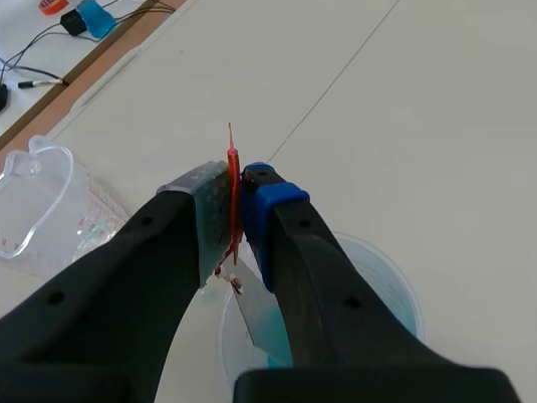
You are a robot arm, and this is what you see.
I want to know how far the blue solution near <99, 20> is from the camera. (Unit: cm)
Looks like 95.7 cm.
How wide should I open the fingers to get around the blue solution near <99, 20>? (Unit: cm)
That'd be about 5.9 cm.
